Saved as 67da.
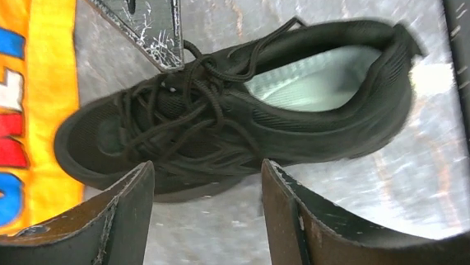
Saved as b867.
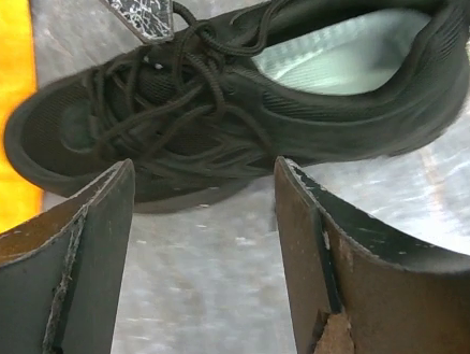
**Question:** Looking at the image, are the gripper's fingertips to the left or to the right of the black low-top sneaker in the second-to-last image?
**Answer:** left

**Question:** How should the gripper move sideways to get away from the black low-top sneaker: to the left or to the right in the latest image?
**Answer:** left

